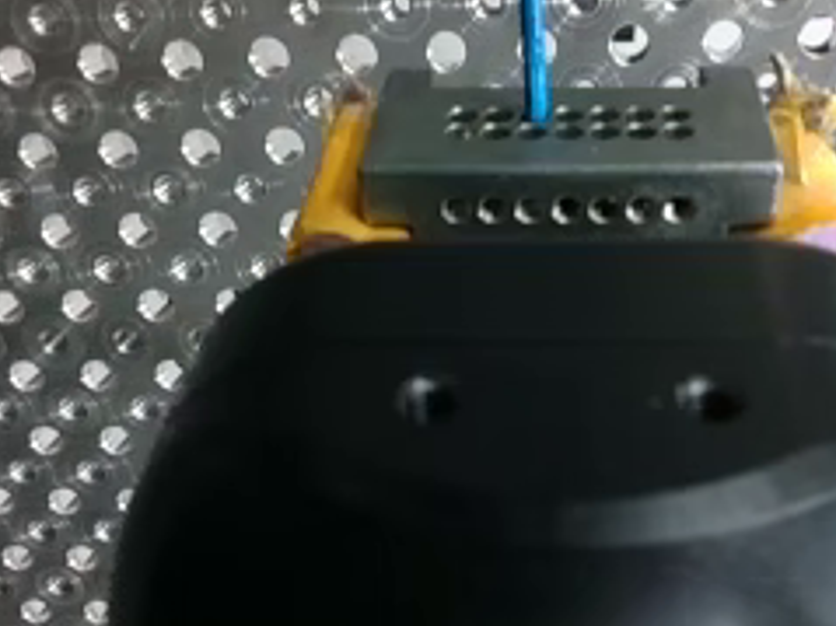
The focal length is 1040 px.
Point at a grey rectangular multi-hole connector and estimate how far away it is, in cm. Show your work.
Pixel: (648, 162)
Endpoints: (365, 156), (777, 151)
Size in pixels = sqrt((777 - 365)^2 + (156 - 151)^2) = 412 px
True size ≈ 4.7 cm
Distance from the camera = focal length * true size / size in pixels = 1040 * 4.7 / 412 = 11.9 cm
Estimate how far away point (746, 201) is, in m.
0.12
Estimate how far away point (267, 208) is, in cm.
25.3
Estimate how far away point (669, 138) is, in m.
0.12
